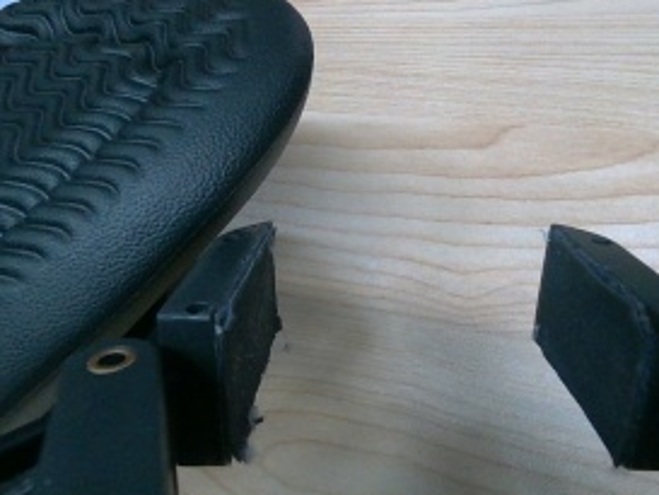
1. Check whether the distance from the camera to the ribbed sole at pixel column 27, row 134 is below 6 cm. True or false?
False.
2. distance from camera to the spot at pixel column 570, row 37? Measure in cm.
22.0 cm.
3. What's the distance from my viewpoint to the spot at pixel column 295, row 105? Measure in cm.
10.9 cm.
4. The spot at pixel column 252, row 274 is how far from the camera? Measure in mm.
82 mm.
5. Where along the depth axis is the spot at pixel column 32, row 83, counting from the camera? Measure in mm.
117 mm.
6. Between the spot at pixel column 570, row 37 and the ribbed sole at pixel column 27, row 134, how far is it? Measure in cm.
21.1 cm.
